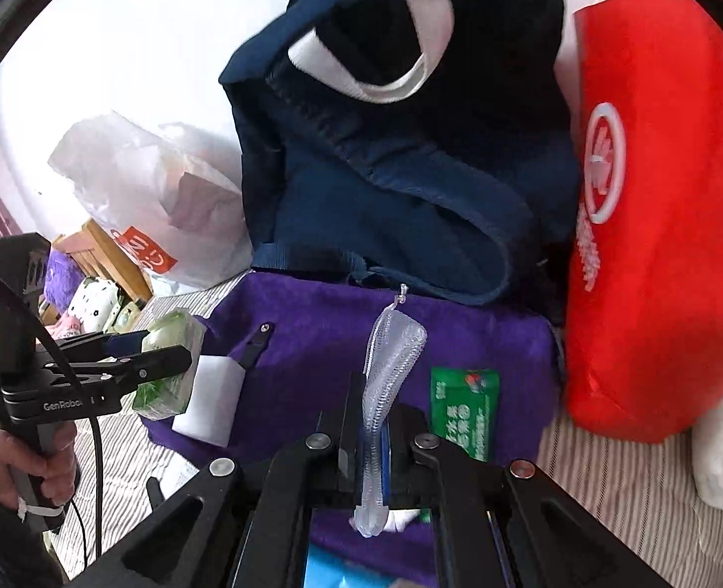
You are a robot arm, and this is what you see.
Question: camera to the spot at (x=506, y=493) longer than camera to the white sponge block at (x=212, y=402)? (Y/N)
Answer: N

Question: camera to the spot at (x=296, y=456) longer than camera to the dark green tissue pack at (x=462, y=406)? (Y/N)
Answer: N

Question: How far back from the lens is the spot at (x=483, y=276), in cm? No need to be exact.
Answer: 23cm, roughly.

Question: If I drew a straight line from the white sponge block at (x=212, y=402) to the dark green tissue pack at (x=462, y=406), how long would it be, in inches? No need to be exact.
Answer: Straight line: 8in.

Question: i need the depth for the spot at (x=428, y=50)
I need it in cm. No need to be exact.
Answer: Roughly 13cm from the viewpoint.

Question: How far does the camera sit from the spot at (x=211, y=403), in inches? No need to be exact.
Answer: Roughly 9in.

